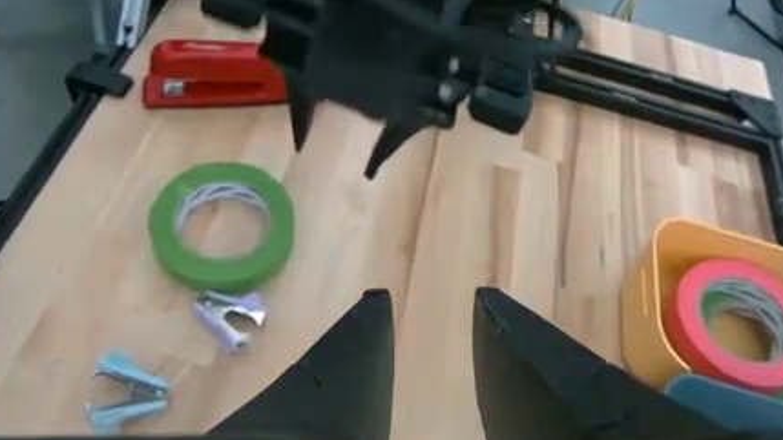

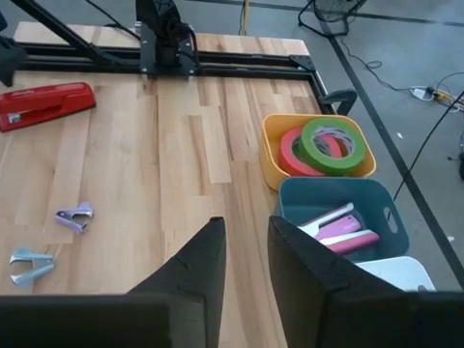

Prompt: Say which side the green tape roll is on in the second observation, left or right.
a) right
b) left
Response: a

